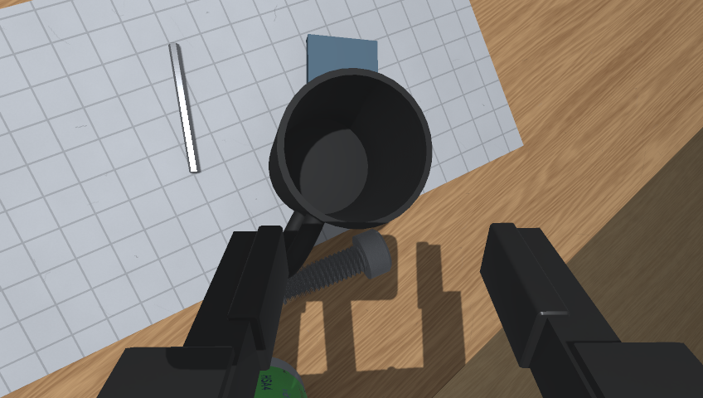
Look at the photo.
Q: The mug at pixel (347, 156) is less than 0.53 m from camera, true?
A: yes
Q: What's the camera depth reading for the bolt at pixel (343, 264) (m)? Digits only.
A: 0.246
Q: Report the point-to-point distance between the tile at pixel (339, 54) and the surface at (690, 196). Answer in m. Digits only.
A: 1.994
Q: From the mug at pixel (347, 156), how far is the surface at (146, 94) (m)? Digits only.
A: 0.133
